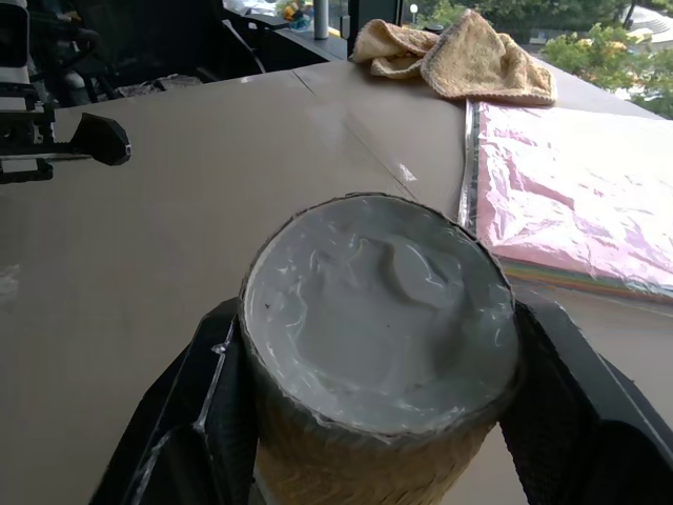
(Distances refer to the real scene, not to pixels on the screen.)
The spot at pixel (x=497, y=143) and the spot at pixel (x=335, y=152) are 0.172m apart.
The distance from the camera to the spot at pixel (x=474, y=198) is 0.360m.
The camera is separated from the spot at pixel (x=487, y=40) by 0.597m.
